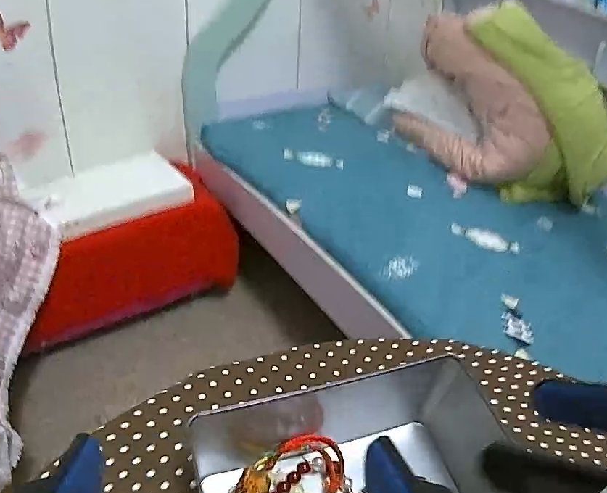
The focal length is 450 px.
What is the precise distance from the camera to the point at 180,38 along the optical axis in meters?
1.202

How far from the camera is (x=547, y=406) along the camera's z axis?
0.146 metres

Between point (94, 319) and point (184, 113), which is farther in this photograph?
point (184, 113)

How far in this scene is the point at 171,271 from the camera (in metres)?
1.186

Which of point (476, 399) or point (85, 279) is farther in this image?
point (85, 279)

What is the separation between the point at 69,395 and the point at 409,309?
2.839 feet

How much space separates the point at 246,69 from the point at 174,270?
692 mm

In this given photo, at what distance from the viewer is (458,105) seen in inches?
48.65

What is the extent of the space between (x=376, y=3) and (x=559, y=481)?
172.3cm

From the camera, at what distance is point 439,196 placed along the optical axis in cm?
111.9

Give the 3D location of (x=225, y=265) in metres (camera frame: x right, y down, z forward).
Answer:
(-0.228, 0.055, 1.301)

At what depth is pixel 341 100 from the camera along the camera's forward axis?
1.575 meters

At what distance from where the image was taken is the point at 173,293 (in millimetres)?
1229

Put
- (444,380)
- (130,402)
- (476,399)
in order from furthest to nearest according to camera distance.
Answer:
(130,402)
(444,380)
(476,399)

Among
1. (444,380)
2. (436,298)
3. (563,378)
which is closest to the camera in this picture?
(444,380)

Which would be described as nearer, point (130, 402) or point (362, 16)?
point (130, 402)

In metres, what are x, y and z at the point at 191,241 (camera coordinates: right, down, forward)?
(-0.299, -0.016, 1.179)

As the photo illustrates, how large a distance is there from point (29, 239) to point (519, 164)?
1264 mm

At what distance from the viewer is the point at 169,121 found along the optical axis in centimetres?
131.9

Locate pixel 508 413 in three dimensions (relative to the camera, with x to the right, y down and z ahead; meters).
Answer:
(0.145, 0.106, 0.269)

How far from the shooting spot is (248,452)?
207mm

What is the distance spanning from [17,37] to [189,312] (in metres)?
0.956

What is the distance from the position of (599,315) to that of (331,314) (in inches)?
23.91
